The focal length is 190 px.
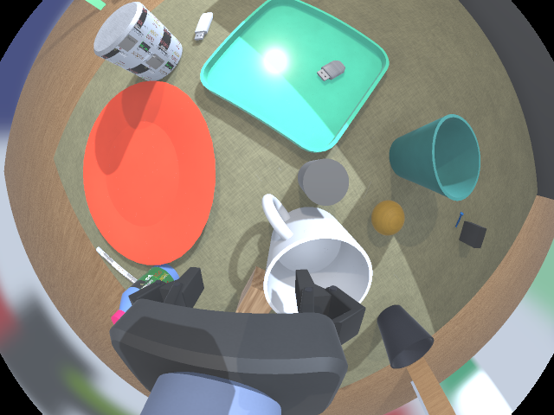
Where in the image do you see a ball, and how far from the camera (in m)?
(388, 218), 0.190 m

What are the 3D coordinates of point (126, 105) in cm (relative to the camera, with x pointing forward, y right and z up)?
(19.4, -21.7, 14.8)

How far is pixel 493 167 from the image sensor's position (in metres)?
0.200

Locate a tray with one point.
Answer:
[288, 68]

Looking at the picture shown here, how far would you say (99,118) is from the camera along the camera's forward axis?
193 millimetres

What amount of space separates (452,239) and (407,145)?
213 mm

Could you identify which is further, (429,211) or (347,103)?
(429,211)

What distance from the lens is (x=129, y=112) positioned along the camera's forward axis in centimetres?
20.0

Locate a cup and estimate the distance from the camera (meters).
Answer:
(448,156), 0.159 meters

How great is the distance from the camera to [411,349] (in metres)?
0.201

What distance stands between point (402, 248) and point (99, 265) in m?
1.964

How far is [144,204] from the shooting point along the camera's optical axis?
23.4cm

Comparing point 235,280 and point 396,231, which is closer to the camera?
point 396,231

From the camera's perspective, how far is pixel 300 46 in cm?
18.4

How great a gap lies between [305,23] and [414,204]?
0.946ft

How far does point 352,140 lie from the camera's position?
21.1cm

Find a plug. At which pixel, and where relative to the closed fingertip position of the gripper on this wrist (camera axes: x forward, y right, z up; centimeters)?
(331,70), offset (4.4, 8.7, 21.6)

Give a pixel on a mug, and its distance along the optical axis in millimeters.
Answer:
(311, 255), 240 millimeters

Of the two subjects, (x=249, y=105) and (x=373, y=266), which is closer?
(x=249, y=105)

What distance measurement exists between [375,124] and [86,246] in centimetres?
205.4

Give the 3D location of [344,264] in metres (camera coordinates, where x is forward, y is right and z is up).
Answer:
(0.209, 0.077, -0.066)

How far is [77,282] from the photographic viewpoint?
1.221 metres

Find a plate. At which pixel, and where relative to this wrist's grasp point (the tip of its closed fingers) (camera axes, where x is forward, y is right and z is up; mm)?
(150, 173), offset (85, -150, 102)
